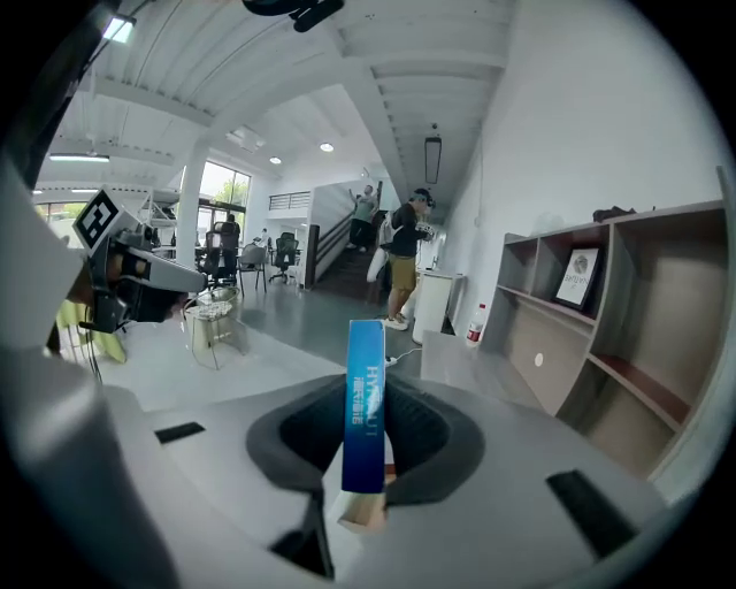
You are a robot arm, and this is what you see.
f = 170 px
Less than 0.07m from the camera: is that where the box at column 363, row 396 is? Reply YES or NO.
NO
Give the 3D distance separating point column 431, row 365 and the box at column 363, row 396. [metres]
approx. 0.63m
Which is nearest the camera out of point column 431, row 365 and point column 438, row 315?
point column 431, row 365
